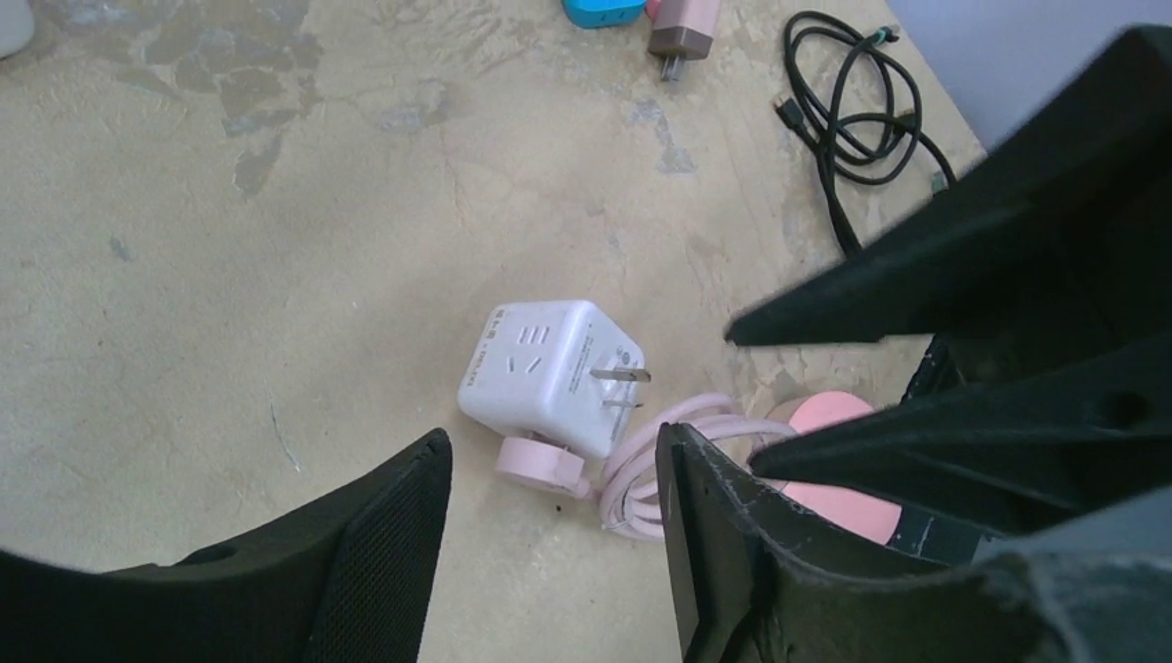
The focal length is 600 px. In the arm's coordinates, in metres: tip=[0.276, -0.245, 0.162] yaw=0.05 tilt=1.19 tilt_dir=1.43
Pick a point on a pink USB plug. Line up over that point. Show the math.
Pink USB plug: at (682, 51)
Spot straight below the gripper: (435, 473)
Error right in the image ≈ 0.128 m
Error up in the image ≈ 0.267 m
Image right, in the arm's axes = (cos(yaw), sin(yaw)) = (cos(0.05), sin(0.05)) = (0.999, 0.050)
Image up, in the arm's axes = (-sin(yaw), cos(yaw)) = (-0.050, 0.999)
Move = error right · image right + error up · image up = 0.128 · (0.999, 0.050) + 0.267 · (-0.050, 0.999) = (0.115, 0.273) m
Goal = tip + move = (0.276, -0.245) + (0.115, 0.273) = (0.391, 0.028) m
Distance to move = √(0.115² + 0.273²) = 0.296 m
Lined up already (within 0.02 m)? 0.296 ≥ 0.02, so no
